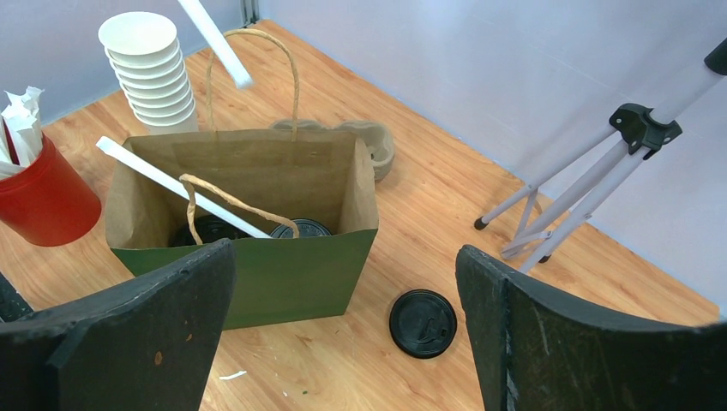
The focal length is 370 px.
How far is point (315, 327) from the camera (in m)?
0.520
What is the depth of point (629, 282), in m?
0.637
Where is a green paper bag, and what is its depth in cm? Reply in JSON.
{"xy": [296, 171], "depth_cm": 40.4}
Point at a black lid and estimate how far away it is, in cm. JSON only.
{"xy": [423, 320], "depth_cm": 52.1}
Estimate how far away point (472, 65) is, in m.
0.653
